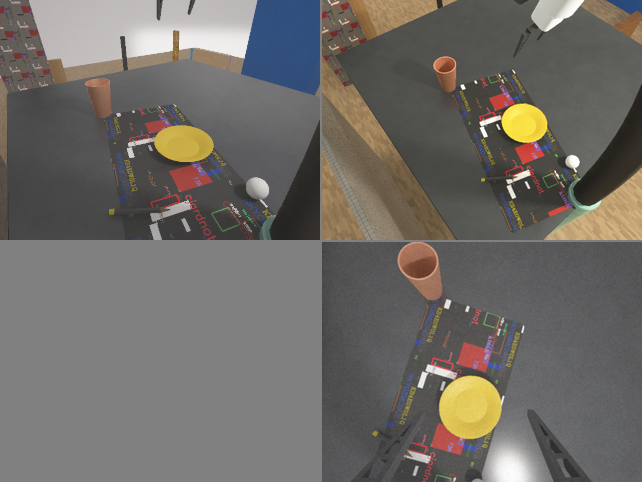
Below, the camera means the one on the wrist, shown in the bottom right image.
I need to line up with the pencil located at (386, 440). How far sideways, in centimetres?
Left by 22.5 cm.

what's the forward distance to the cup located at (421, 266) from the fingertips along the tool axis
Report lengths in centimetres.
Around 31.3 cm.

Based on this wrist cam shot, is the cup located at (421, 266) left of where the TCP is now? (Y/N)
Y.

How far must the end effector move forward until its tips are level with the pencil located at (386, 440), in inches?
Around 8.3 in.

